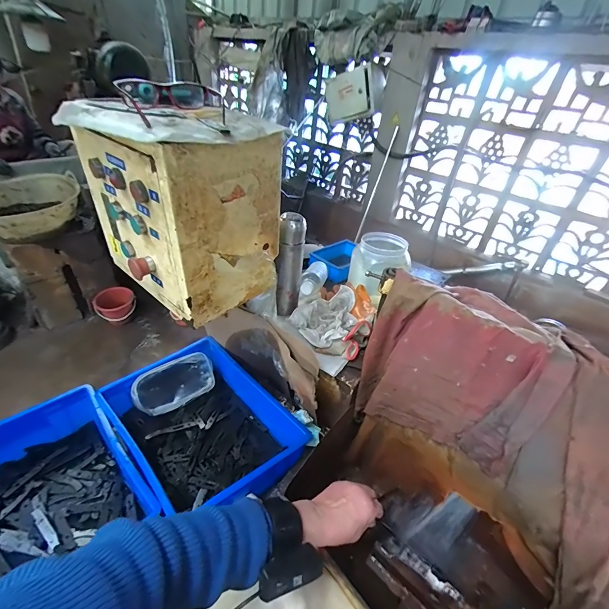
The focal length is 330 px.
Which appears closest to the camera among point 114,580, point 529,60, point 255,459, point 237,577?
point 114,580

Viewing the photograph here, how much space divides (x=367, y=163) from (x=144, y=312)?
2026 mm

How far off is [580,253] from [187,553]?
2.406 metres

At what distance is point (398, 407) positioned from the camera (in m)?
0.559

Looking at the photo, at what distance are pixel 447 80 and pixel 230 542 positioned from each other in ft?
8.439

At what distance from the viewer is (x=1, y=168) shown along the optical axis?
1.672 meters

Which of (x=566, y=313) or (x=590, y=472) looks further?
(x=566, y=313)

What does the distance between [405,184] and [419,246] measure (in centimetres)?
47.7

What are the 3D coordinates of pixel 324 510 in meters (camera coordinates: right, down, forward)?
(0.027, 0.283, 0.448)

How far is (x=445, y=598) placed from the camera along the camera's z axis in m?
0.453

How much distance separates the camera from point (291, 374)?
2.169 ft

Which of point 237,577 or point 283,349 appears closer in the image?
point 237,577

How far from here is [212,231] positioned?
488 millimetres

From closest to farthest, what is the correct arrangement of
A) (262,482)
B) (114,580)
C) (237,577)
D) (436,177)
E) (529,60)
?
(114,580) < (237,577) < (262,482) < (529,60) < (436,177)

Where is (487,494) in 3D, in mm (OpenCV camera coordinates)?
(277, 286, 493)

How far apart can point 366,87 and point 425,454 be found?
8.254 ft

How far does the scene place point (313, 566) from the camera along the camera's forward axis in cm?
37.4

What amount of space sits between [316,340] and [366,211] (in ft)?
6.730

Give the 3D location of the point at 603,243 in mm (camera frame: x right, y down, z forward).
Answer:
(1671, -341, 1825)

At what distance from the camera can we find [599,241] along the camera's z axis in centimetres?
183.6

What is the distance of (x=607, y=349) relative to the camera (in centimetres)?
193.8

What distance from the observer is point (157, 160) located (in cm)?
39.4

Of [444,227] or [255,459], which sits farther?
[444,227]
